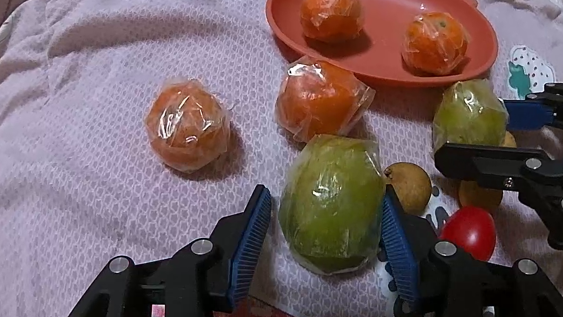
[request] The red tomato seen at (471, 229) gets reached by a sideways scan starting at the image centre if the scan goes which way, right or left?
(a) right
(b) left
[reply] a
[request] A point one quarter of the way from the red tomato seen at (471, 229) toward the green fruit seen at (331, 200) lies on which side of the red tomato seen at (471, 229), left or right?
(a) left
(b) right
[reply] a
